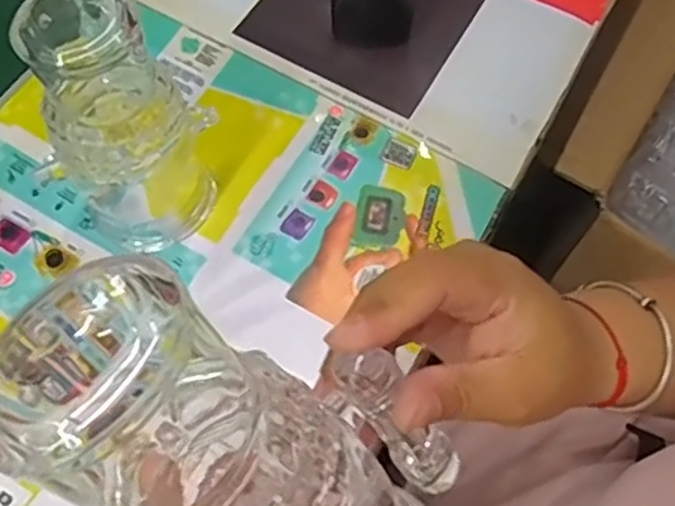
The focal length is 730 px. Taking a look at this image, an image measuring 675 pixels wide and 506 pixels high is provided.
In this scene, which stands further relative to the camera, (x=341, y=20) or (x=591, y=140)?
(x=591, y=140)

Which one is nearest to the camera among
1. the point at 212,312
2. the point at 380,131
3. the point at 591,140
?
the point at 212,312

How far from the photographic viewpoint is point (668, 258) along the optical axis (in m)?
0.598

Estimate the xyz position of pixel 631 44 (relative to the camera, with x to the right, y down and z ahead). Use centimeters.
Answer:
(26.7, -18.9, 64.1)

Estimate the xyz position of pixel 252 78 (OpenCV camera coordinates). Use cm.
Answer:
(-6.0, -12.4, 51.0)

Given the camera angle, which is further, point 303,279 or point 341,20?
point 341,20

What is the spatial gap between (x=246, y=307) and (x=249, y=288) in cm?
1.2

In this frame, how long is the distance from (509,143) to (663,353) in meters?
0.208

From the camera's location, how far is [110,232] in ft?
1.516

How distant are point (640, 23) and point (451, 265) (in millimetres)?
500

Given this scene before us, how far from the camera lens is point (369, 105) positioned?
1.648ft

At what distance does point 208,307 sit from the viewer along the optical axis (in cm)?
44.5

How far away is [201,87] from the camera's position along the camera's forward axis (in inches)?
20.00

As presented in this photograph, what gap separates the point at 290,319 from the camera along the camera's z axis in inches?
17.52

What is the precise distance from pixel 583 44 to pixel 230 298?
0.319 m

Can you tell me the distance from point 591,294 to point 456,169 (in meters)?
0.155

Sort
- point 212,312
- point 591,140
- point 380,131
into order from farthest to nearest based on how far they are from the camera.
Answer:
point 591,140 > point 380,131 > point 212,312

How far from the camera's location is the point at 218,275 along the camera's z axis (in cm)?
45.4

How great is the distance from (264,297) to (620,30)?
16.01 inches

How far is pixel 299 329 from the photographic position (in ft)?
1.451

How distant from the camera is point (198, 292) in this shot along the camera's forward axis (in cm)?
44.8

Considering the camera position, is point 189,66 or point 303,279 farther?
point 189,66

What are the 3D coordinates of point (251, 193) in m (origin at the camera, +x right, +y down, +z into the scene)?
(-0.056, -0.039, 0.477)
